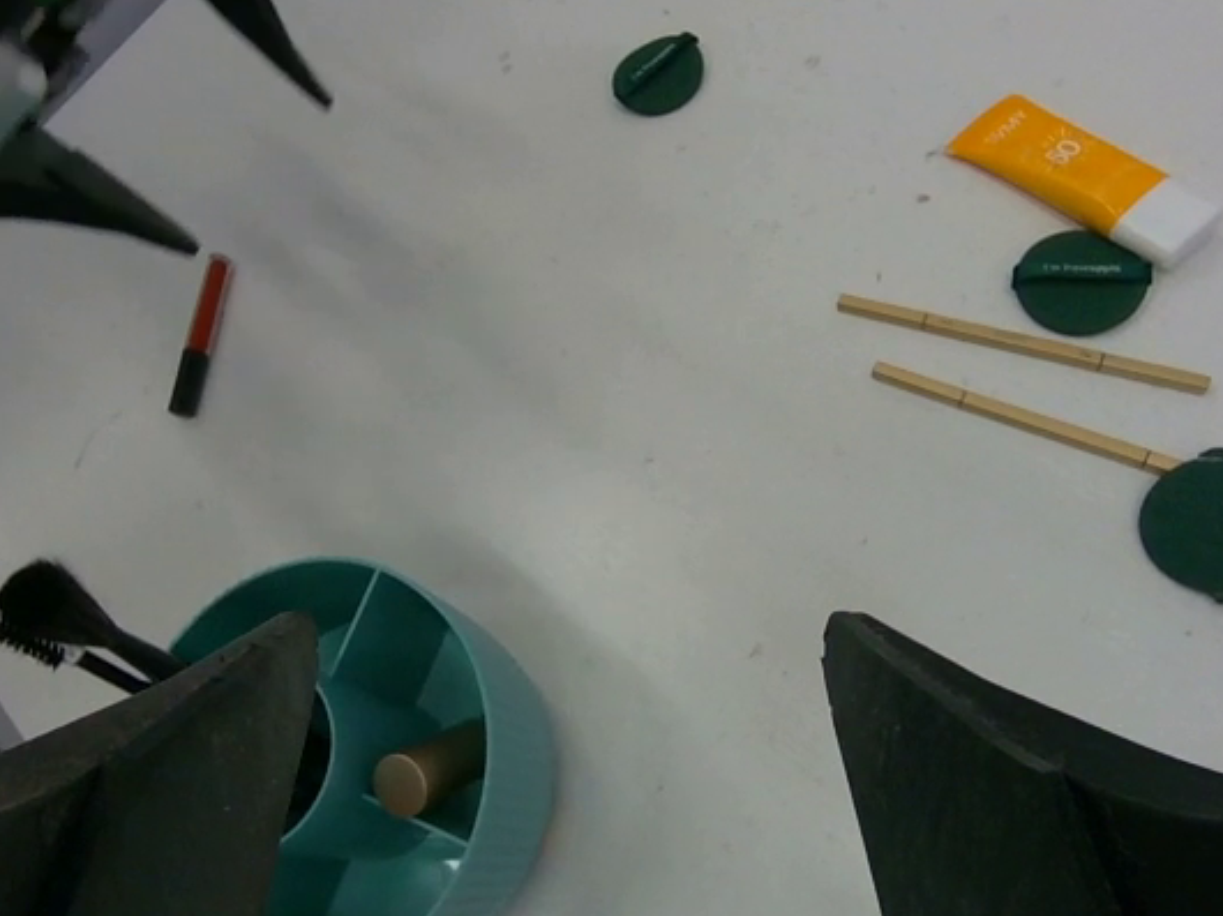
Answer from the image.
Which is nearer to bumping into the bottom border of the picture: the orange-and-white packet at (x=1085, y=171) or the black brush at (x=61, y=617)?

The black brush.

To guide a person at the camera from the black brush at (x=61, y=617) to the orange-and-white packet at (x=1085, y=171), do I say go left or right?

Right.

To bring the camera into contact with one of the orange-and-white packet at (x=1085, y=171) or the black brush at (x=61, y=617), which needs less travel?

The black brush.

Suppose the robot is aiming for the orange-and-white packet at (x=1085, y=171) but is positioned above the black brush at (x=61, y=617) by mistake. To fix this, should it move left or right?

Right.

